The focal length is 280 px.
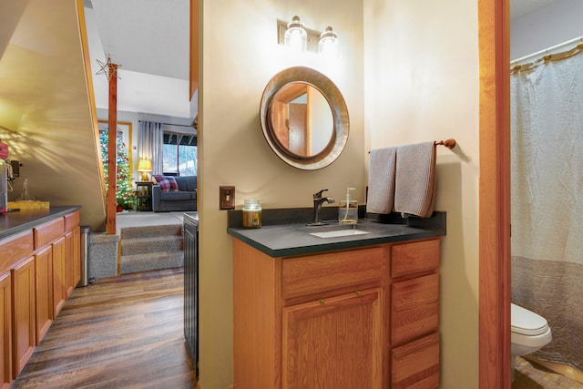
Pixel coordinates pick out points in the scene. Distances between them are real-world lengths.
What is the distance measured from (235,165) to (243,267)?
0.53m

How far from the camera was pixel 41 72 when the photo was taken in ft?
6.97

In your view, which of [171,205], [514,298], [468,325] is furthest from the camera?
[171,205]

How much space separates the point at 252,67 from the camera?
4.97 ft

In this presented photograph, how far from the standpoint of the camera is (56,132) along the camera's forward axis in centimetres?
258

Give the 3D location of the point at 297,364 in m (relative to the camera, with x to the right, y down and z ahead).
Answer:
(0.02, 0.63, 1.01)

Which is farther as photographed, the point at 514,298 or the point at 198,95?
the point at 514,298

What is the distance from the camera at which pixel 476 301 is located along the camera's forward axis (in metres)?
1.29

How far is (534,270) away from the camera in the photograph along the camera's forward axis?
1869 mm

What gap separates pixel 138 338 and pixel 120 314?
53cm

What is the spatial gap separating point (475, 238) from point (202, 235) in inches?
52.0

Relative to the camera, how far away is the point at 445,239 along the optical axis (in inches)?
55.9

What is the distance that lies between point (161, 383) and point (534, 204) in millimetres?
2610

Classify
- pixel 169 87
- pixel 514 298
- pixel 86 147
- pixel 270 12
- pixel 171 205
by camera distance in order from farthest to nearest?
1. pixel 171 205
2. pixel 169 87
3. pixel 86 147
4. pixel 514 298
5. pixel 270 12

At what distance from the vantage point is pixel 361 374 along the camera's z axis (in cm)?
116

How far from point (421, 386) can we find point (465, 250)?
0.70 meters

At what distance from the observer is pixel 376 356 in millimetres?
1194

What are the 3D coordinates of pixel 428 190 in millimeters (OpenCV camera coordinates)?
(680, -18, 1364)

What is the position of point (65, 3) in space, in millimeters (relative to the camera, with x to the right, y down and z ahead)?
(-1468, -1241, 1785)

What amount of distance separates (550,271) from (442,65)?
153 centimetres

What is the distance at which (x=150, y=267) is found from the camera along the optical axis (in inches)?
146

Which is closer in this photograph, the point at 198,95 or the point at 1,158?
the point at 198,95

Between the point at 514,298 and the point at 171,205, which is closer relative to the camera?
the point at 514,298
